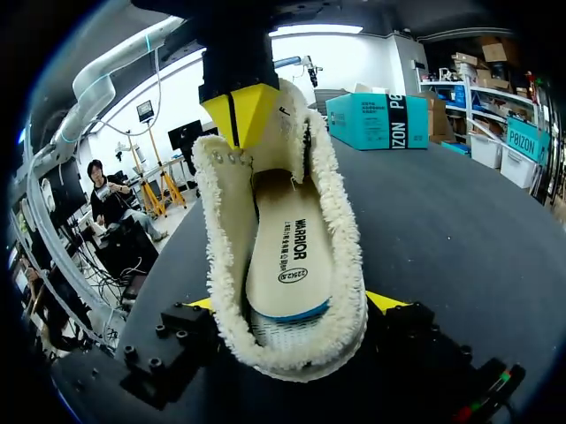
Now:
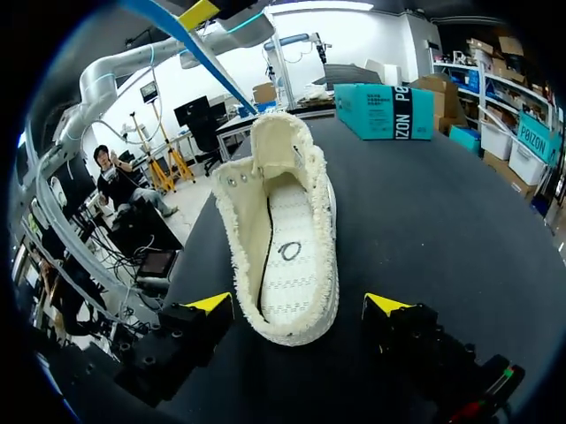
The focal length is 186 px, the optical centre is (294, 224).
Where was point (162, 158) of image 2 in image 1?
[154, 181]
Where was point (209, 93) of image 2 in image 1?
[202, 117]
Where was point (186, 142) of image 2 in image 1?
[178, 167]
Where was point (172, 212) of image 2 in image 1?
[161, 237]
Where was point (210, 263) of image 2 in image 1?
[185, 275]
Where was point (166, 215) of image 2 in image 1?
[156, 239]
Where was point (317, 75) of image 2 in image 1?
[308, 101]
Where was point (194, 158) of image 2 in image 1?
[186, 184]
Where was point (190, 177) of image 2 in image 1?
[182, 202]
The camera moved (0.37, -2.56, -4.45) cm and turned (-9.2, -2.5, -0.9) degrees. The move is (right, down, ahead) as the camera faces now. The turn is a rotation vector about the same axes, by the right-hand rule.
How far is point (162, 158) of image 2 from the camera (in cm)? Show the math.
In image 1: (154, 181)
Lens distortion: too large to triangulate
Depth ≈ 268.3 cm
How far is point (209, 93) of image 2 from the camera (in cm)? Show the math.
In image 1: (202, 117)
Lens distortion: too large to triangulate
Depth ≈ 245.9 cm
